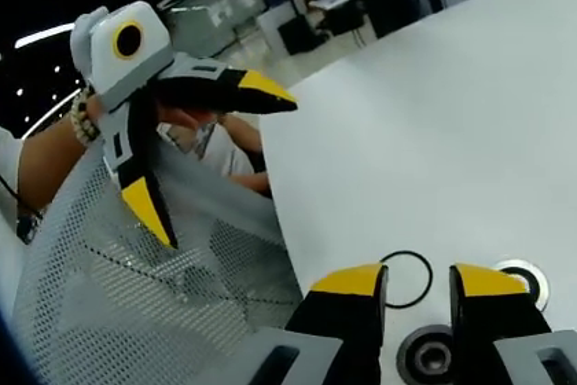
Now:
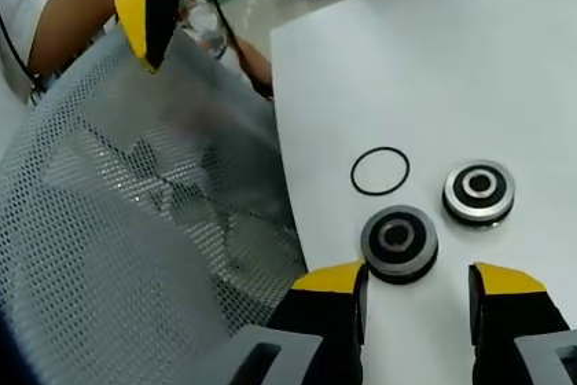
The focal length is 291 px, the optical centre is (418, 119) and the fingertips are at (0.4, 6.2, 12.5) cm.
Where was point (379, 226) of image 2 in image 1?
[414, 349]
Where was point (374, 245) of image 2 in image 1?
[411, 368]
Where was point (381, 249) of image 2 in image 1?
[418, 373]
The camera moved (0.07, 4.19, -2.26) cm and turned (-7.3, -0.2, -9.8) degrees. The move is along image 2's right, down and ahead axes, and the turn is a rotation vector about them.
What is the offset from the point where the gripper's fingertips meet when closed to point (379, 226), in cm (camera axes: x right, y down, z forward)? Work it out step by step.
Same point in image 1: (414, 349)
Lens distortion: too large to triangulate
Estimated depth ≈ 15.5 cm
Right of the camera ≈ -2.2 cm
Down from the camera ≈ 6.0 cm
Offset = (right, down, depth) - fingertips = (-2.2, 6.0, 15.5) - (0.4, 6.2, 12.5) = (-2.6, -0.2, 3.0) cm
Between the fingers? no
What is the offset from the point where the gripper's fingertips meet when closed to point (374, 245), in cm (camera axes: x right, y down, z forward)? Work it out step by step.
Same point in image 1: (411, 368)
Lens distortion: too large to triangulate
Estimated depth ≈ 14.7 cm
Right of the camera ≈ -2.4 cm
Down from the camera ≈ 6.8 cm
Offset = (right, down, depth) - fingertips = (-2.4, 6.8, 14.7) - (0.4, 6.2, 12.5) = (-2.8, 0.6, 2.2) cm
Between the fingers? no
